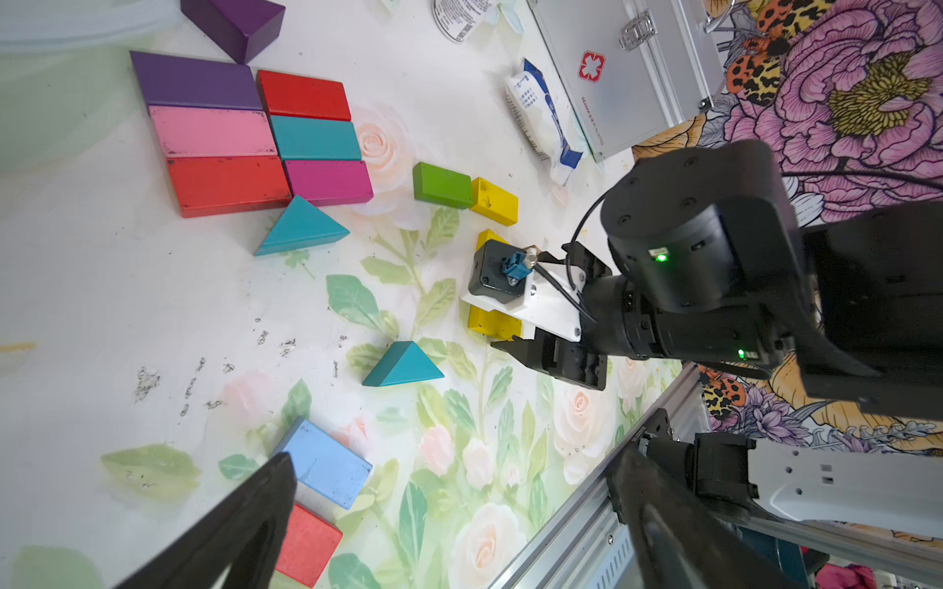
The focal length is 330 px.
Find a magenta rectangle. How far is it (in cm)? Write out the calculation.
Location: (329, 182)
Opposite edges: (289, 183), (370, 183)
Size in the image = 370 − 289 = 81 px
Physical size ≈ 5.8 cm
Distance from the camera = focal length × physical size / size in the image = 330 × 5.8 / 81 = 23.6 cm
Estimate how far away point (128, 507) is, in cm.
16.8
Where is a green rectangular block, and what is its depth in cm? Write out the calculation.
Location: (443, 187)
Opposite edges: (439, 204), (447, 170)
Size in the image = √((447 − 439)² + (204 − 170)²) = 35 px
Physical size ≈ 3.3 cm
Distance from the camera = focal length × physical size / size in the image = 330 × 3.3 / 35 = 31.1 cm
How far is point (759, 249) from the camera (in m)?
0.150
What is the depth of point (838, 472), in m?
0.314
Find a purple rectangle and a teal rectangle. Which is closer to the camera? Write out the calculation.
Purple rectangle: at (178, 80), depth ≈ 19.7 cm
Teal rectangle: at (306, 138), depth ≈ 23.9 cm
Comparison: 19.7 < 23.9
Closer to the camera: purple rectangle
